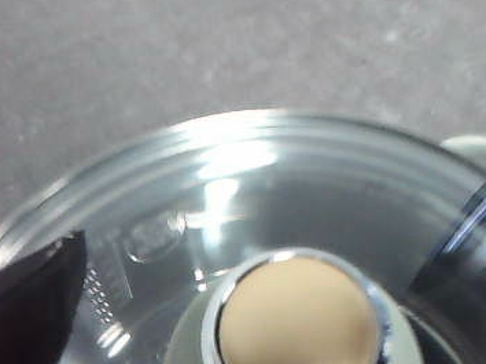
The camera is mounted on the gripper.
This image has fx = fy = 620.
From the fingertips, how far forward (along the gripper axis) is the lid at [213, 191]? 12.0 centimetres.
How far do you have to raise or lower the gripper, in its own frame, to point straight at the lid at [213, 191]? Down by 4.7 centimetres.
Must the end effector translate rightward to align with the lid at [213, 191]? No.
